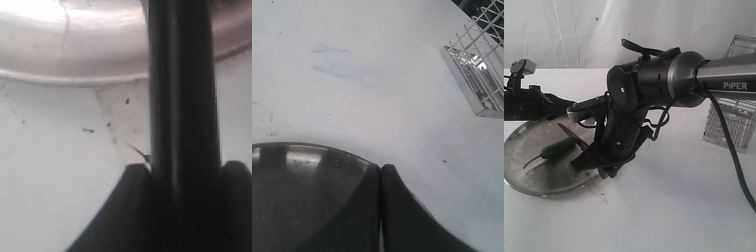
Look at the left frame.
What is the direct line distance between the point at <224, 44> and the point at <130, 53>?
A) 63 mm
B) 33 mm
B)
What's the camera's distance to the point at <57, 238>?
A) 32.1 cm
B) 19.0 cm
B)
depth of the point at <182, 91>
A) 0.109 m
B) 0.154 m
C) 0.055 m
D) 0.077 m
A)
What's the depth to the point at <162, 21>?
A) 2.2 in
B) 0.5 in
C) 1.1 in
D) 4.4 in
D)
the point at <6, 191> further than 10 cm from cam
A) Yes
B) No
A)
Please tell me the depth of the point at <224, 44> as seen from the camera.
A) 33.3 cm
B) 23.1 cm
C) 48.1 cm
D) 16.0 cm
D)
